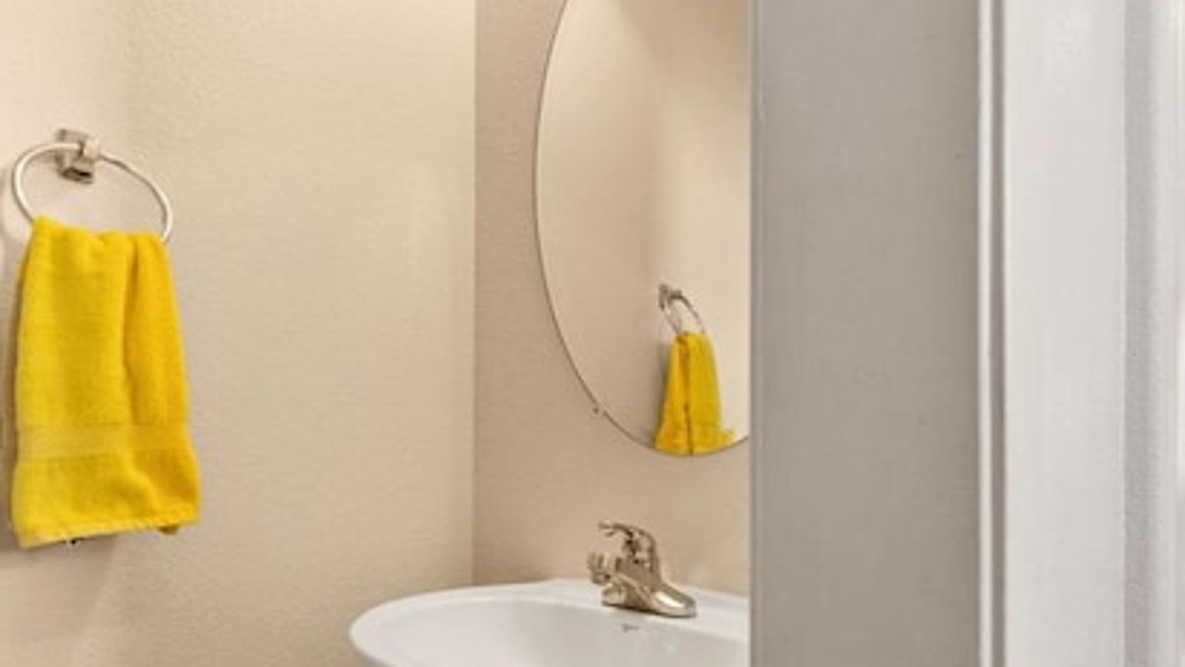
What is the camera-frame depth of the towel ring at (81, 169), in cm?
114.1
